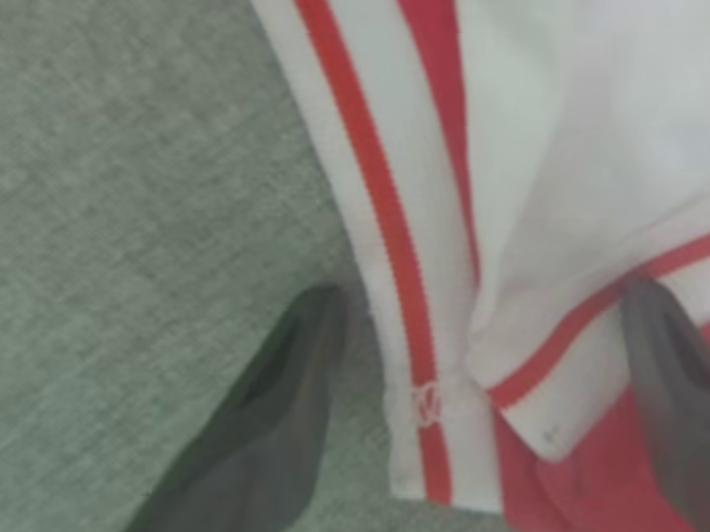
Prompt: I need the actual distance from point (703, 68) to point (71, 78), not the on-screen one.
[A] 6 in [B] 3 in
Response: [B]

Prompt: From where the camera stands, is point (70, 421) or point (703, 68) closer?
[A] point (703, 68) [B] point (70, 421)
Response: [A]

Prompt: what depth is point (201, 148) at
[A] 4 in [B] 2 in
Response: [A]

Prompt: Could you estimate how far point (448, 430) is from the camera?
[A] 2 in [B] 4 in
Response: [B]

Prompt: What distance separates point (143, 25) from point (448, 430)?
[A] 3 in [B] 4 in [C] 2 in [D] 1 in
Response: [A]

